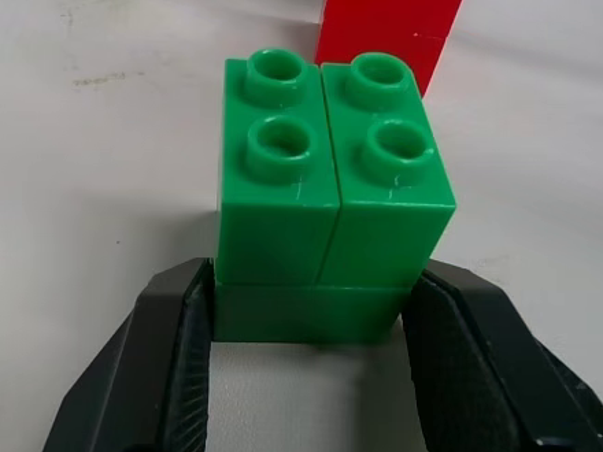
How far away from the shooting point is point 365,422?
0.290ft

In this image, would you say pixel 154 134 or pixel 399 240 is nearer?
pixel 399 240

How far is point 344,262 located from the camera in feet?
0.283

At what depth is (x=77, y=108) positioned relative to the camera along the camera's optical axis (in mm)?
130

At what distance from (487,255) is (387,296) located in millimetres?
31

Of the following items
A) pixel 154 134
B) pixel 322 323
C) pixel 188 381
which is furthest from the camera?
pixel 154 134

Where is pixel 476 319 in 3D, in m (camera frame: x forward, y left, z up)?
(0.078, -0.025, -0.013)

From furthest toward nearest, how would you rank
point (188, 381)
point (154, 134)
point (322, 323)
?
point (154, 134) > point (322, 323) > point (188, 381)

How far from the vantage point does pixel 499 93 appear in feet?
0.516

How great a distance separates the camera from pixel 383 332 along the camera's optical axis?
0.314 feet

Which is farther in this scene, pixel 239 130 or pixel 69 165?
pixel 69 165

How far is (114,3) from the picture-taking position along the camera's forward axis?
162 millimetres

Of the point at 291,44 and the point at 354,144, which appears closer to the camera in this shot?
the point at 354,144

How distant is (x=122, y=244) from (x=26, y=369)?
3.0 cm

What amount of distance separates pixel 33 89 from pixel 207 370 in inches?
3.53

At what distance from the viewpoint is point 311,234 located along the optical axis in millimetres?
81

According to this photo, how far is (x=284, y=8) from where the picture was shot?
0.566 feet

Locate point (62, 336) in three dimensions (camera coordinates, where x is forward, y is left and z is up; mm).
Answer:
(90, 42, -19)

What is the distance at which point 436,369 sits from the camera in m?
0.088

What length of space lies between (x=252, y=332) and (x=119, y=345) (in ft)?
0.086

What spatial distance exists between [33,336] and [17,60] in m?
0.085

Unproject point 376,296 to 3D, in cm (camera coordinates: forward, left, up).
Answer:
(9.4, -1.3, -1.2)
